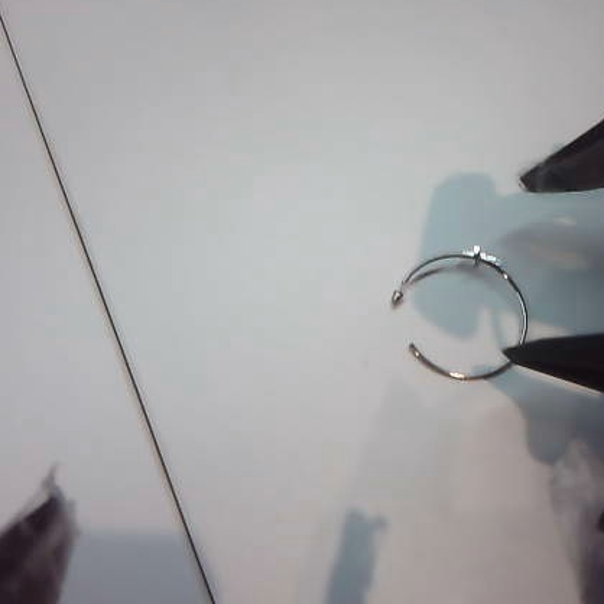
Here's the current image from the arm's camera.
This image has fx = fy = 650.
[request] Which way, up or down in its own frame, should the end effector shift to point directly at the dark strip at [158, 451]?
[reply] Go down.
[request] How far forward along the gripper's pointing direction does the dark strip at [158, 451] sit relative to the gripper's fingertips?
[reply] Roughly 104 millimetres ahead of the tips.
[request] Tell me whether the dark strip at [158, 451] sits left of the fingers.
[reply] yes
